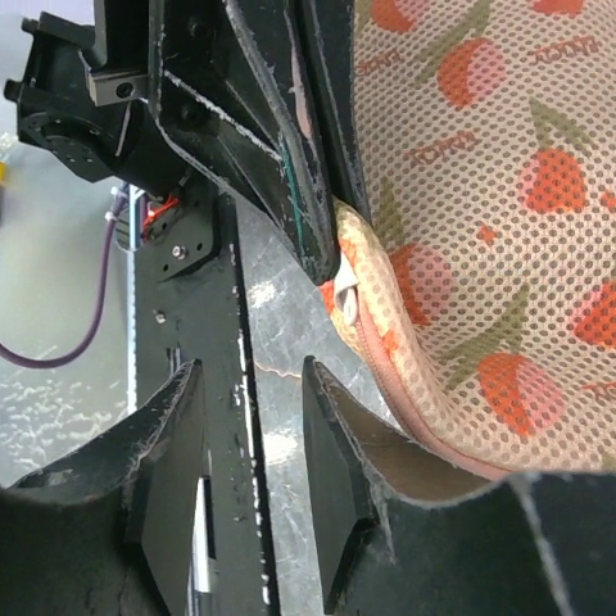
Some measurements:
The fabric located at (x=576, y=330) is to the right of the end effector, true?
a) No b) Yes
b
